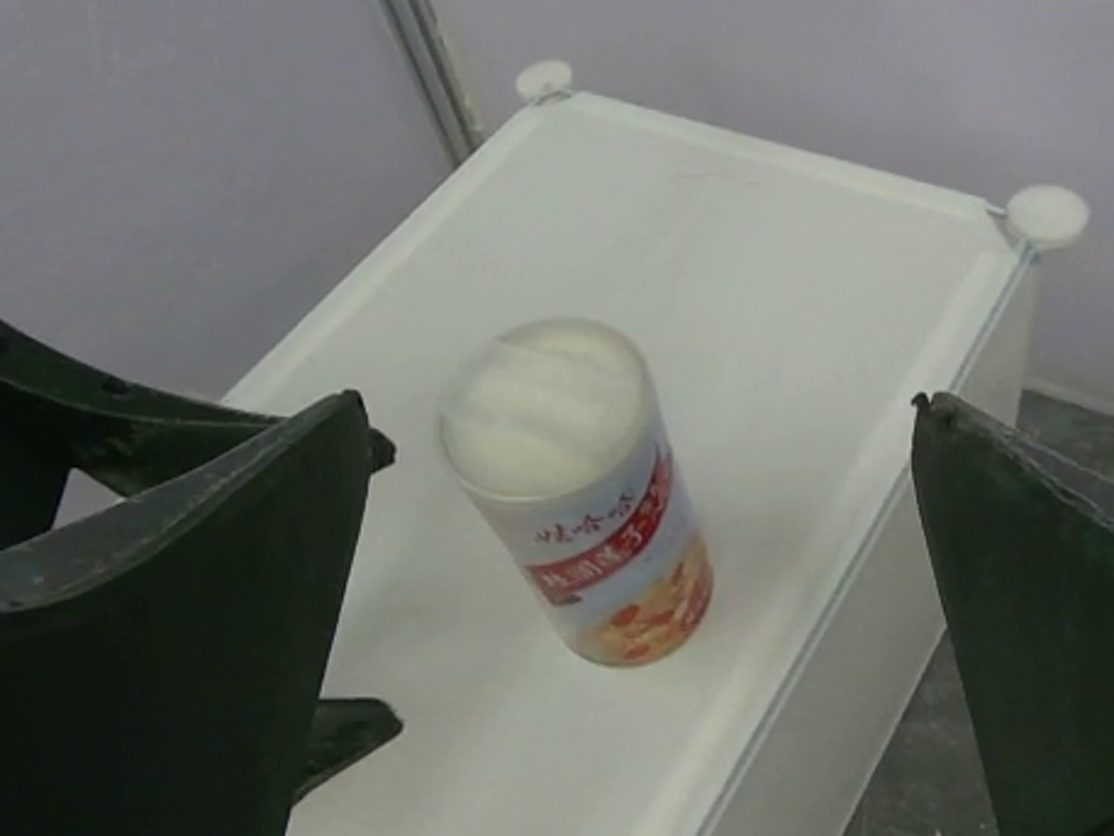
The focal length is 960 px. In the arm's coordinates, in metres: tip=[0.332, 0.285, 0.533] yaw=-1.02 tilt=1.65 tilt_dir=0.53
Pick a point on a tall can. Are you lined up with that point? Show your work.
Tall can: at (559, 452)
Going straight down, the gripper lands at: (763, 822)
Gap right in the picture: about -0.040 m
Gap up in the picture: about 0.063 m
Picture right, in the arm's axes = (cos(yaw), sin(yaw)) = (cos(-1.02), sin(-1.02)) = (0.523, -0.852)
Picture up, in the arm's axes = (-sin(yaw), cos(yaw)) = (0.852, 0.523)
Move = gap right * picture right + gap up * picture up = -0.040 * (0.523, -0.852) + 0.063 * (0.852, 0.523) = (0.033, 0.067) m
Goal = tip + move = (0.332, 0.285) + (0.033, 0.067) = (0.365, 0.352) m
Distance to move = sqrt(0.033^2 + 0.067^2) = 0.075 m
Lined up (within 0.02 m)? 0.075 >= 0.02, so no
